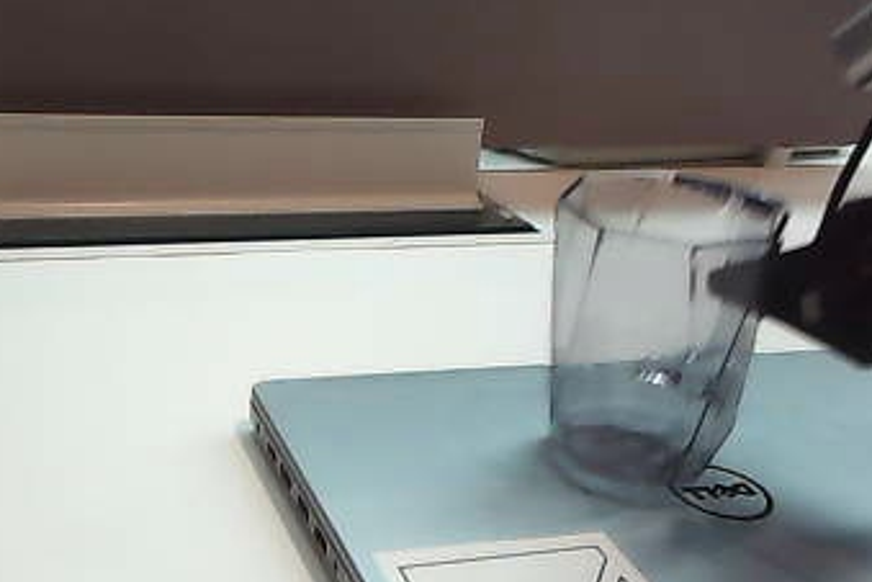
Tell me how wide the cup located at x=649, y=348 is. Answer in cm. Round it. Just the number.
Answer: 8
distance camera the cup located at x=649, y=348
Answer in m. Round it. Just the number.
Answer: 0.44
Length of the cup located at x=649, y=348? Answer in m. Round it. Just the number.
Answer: 0.13
